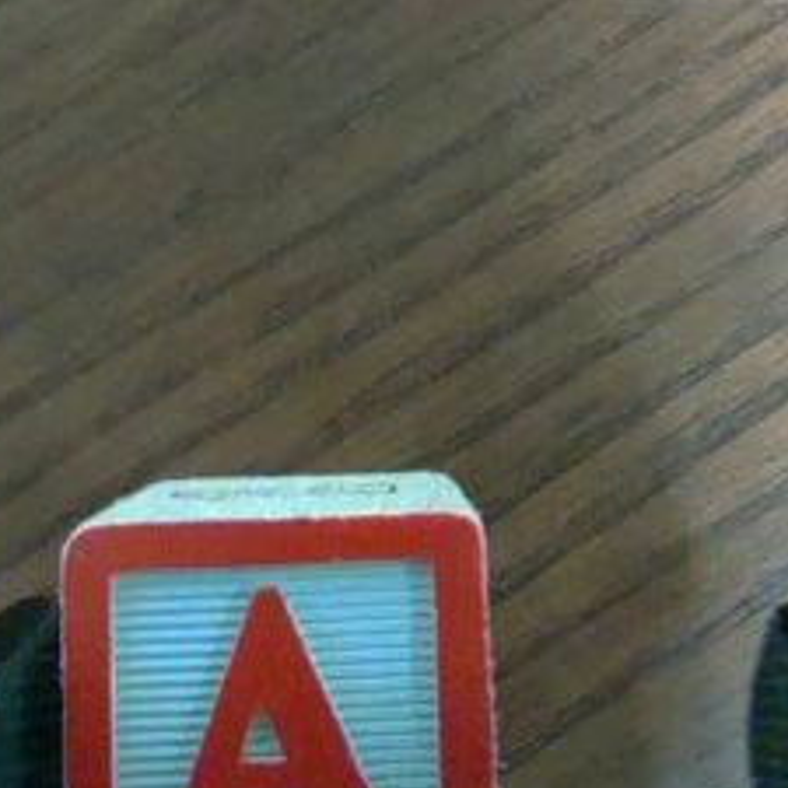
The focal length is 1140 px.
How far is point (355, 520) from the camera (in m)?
0.081
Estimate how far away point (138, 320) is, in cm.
11.0
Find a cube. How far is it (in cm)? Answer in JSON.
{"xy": [278, 642], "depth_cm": 8.0}
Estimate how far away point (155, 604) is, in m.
0.080
